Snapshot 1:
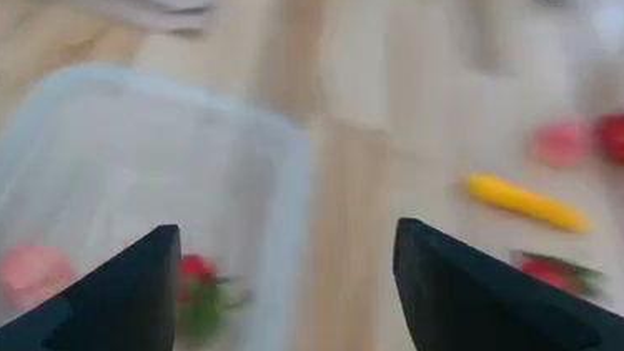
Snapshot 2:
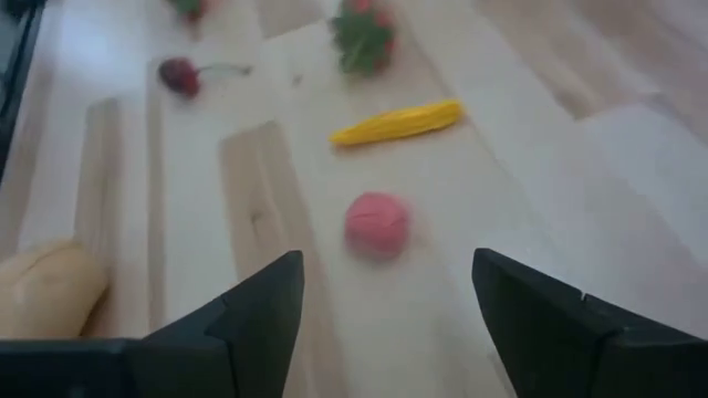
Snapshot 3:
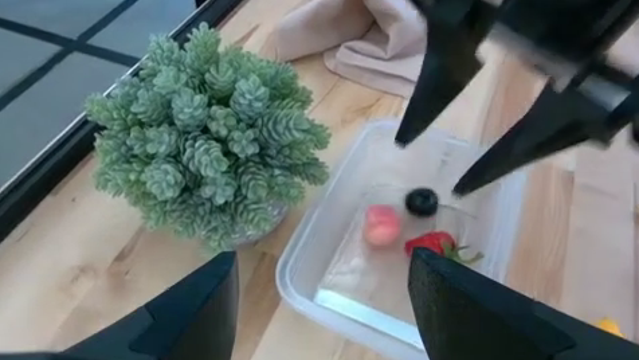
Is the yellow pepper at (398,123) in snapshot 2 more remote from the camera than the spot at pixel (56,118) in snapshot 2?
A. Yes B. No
B. No
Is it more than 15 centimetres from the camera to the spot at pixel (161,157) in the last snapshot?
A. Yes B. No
A. Yes
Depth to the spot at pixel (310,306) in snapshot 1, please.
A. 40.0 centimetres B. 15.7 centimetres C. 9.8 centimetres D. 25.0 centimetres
D. 25.0 centimetres
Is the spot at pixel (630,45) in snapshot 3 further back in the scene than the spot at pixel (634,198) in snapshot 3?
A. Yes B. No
A. Yes
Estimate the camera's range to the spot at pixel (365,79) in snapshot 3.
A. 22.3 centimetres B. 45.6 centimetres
B. 45.6 centimetres
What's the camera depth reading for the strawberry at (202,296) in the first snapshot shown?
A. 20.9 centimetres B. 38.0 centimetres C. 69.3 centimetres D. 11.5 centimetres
A. 20.9 centimetres
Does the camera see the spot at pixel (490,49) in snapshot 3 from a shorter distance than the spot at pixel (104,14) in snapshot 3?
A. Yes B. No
A. Yes
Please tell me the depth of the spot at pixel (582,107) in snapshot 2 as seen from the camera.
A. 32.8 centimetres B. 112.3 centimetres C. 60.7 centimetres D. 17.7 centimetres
D. 17.7 centimetres
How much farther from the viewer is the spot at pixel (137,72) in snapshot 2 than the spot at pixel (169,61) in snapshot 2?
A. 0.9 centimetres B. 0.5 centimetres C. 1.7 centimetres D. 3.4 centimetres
D. 3.4 centimetres
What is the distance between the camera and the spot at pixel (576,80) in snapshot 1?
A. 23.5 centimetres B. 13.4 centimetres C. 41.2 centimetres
C. 41.2 centimetres
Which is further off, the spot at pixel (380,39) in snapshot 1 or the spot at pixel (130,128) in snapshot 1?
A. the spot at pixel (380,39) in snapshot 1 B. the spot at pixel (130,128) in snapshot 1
A. the spot at pixel (380,39) in snapshot 1
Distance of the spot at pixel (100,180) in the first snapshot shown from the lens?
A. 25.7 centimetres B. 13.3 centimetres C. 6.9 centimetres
A. 25.7 centimetres
